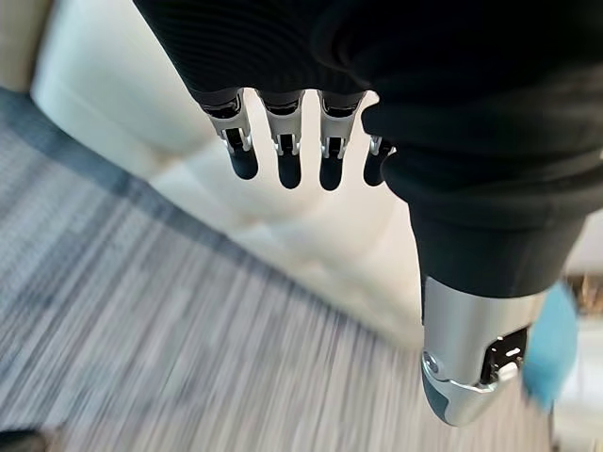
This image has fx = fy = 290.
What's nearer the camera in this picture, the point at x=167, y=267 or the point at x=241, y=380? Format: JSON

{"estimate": "point at x=167, y=267"}

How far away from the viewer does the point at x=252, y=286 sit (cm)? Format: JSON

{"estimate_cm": 80.9}

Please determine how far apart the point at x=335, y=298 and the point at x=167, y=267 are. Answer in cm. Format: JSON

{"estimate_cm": 46.6}

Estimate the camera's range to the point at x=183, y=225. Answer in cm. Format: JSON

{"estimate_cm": 68.6}

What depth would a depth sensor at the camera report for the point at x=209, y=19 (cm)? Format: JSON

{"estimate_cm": 6.4}

